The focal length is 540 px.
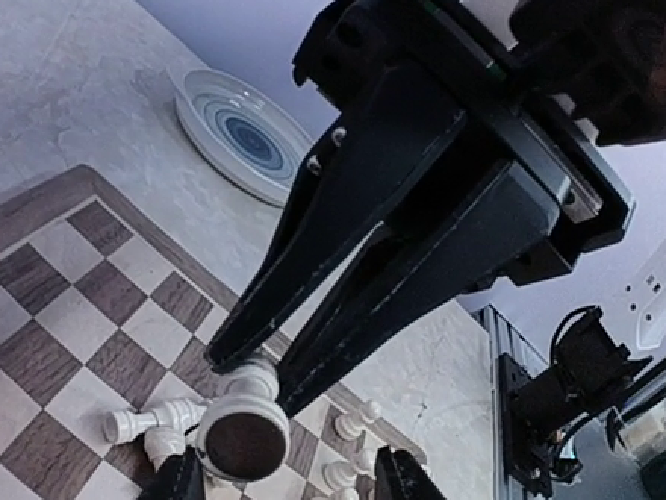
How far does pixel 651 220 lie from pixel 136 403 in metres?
0.69

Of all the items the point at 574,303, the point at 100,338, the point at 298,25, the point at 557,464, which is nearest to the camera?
the point at 100,338

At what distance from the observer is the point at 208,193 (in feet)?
1.37

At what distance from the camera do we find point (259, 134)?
550 millimetres

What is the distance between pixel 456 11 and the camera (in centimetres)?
12.2

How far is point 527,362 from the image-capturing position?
0.68 meters

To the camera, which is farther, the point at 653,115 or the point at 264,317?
the point at 264,317

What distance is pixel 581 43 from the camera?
78 mm

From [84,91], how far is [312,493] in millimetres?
341

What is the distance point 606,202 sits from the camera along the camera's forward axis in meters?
0.14

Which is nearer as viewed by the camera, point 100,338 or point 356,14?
point 356,14

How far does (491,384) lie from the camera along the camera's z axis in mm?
559

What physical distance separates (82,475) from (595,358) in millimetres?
463

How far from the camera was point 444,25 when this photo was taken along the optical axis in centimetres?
12.1

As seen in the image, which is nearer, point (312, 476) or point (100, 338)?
point (100, 338)

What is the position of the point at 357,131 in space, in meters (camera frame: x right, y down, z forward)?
(0.006, -0.025, 0.113)

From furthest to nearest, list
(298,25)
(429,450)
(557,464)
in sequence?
(298,25) > (557,464) > (429,450)

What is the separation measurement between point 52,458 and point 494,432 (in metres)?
0.42

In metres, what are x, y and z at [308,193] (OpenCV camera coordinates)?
(-0.007, -0.015, 0.146)

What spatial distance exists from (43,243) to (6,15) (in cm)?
28.1

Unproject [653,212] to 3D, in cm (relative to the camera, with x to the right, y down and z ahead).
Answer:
(43.9, -4.2, 64.3)

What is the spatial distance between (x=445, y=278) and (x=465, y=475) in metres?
0.34

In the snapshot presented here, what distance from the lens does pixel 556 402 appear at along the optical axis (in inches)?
19.55
